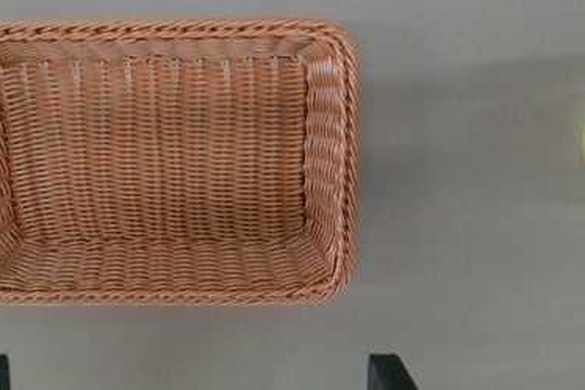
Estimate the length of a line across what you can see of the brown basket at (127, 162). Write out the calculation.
Real span ≈ 23.6 cm
Edges: (141, 22), (141, 303)
Span in pixels = 303 − 22 = 281 px
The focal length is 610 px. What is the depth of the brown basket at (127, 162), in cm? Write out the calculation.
Depth = focal length × real span ÷ span in pixels = 610 × 23.6 ÷ 281 = 51.2 cm
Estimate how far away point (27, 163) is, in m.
0.56
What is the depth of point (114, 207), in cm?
56.5
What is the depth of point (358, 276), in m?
0.58
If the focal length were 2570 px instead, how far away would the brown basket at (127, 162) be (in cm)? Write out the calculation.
Depth = focal length × real span ÷ span in pixels = 2570 × 23.6 ÷ 281 = 215.8 cm
